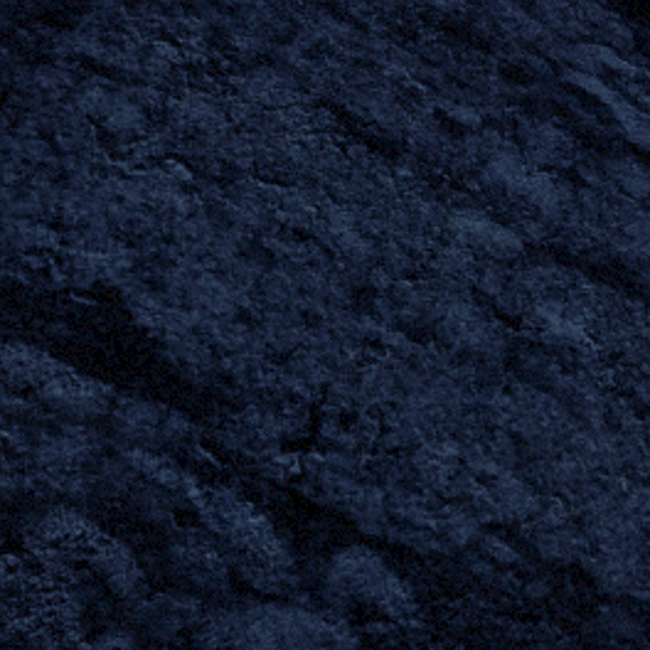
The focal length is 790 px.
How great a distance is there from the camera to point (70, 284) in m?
1.84

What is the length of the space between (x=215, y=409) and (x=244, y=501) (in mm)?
209

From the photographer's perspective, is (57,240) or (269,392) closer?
(269,392)

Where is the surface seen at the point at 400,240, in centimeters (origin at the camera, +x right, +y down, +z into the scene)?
(19, -19, 201)

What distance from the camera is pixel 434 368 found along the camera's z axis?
6.09 ft

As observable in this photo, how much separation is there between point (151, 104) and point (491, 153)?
0.83 m

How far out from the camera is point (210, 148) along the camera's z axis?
206 centimetres

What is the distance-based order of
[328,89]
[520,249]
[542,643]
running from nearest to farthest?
1. [542,643]
2. [520,249]
3. [328,89]

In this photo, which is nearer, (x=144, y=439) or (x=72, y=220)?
(x=144, y=439)

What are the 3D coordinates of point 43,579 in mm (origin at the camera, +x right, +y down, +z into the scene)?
(-521, 487, 1540)

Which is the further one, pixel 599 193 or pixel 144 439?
pixel 599 193

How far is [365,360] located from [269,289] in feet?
0.88

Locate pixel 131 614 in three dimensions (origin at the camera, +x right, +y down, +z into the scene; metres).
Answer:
(-0.37, 0.56, 1.52)

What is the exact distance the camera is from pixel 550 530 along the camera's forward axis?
169cm

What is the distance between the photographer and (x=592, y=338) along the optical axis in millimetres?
1949

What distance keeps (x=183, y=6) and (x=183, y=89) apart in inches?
9.9

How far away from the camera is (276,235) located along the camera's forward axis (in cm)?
197

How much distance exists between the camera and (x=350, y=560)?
1613mm

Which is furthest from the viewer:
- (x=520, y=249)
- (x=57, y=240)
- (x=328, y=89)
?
(x=328, y=89)

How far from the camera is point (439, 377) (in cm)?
184

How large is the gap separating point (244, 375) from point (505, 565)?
2.31 ft

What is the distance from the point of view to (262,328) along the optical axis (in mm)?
1849

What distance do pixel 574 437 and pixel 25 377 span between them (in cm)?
119
